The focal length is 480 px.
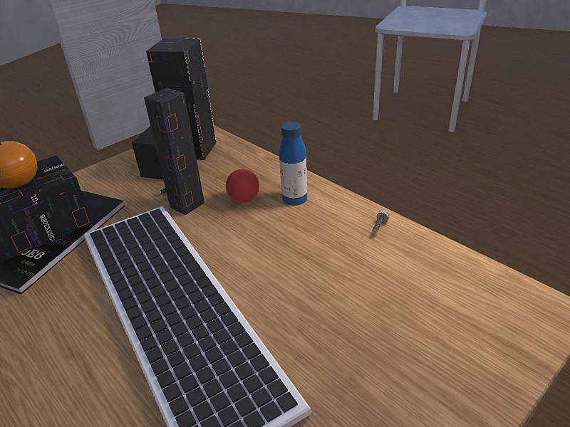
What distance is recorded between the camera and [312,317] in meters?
0.60

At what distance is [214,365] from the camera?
0.53 m

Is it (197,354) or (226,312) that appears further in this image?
(226,312)

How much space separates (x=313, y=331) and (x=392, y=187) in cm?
146.3

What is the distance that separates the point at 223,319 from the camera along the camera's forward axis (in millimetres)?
584

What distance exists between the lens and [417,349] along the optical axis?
0.55 metres

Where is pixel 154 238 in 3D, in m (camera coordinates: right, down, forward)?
(-0.193, 0.037, 0.719)

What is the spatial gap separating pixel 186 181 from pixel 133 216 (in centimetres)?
10.3

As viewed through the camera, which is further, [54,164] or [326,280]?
[54,164]

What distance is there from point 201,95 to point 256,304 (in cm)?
44.5

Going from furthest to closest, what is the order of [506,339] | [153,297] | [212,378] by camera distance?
[153,297] > [506,339] > [212,378]

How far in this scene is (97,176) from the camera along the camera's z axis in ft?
2.98

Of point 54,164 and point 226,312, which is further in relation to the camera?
point 54,164

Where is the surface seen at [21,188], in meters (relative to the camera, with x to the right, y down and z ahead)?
(-0.383, -0.037, 0.701)

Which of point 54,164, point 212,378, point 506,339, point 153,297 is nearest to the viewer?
point 212,378

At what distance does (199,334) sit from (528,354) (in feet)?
1.23

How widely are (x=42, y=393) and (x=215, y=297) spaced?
0.712 feet

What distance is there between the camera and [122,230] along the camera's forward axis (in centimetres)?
73.8

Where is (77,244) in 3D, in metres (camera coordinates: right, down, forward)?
(-0.318, 0.047, 0.741)

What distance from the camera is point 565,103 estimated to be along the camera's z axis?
2512mm

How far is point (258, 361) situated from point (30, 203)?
1.345 feet

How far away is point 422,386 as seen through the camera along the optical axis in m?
0.52

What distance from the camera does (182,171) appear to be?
75.1 cm
